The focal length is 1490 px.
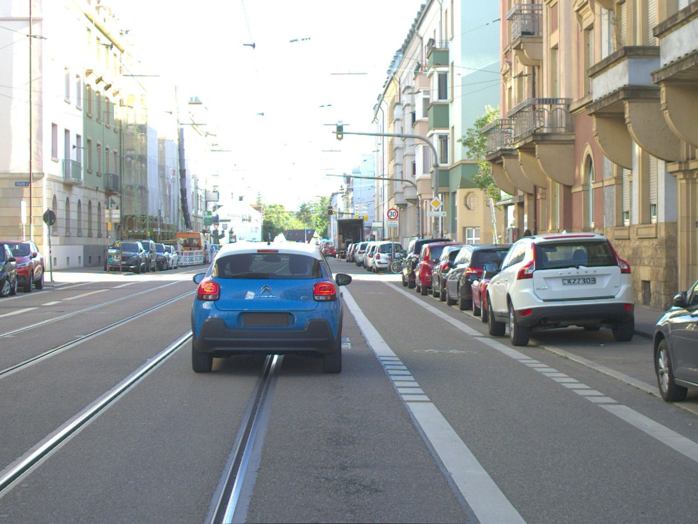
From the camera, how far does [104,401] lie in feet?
46.9

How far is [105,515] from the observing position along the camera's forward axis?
8201 mm

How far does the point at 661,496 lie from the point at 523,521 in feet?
4.30

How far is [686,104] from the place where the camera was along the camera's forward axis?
26.1 meters

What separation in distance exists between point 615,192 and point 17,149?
41.0 metres

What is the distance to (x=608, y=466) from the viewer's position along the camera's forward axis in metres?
10.4

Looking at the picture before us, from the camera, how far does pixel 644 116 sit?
95.5 feet

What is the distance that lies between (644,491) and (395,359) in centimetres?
997

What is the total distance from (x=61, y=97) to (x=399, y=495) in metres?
65.9

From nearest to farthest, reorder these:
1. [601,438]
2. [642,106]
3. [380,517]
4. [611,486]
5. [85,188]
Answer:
1. [380,517]
2. [611,486]
3. [601,438]
4. [642,106]
5. [85,188]

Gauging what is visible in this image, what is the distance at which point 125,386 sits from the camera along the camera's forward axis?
1560 centimetres

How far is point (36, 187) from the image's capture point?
71431 millimetres

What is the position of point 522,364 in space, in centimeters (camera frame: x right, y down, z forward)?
(219, 129, 1891)

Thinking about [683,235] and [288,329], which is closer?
[288,329]

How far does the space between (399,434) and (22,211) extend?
61.9 m

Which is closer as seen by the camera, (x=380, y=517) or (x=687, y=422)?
(x=380, y=517)

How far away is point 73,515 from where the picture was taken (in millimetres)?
8229

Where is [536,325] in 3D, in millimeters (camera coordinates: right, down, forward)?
(2778, 939, 22135)

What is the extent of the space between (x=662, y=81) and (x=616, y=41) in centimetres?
790

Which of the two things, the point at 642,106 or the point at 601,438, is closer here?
the point at 601,438

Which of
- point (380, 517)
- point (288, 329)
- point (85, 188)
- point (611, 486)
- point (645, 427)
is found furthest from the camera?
point (85, 188)

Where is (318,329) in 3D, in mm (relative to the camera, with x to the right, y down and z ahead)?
(-320, 708, 15896)

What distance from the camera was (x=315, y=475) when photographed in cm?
981
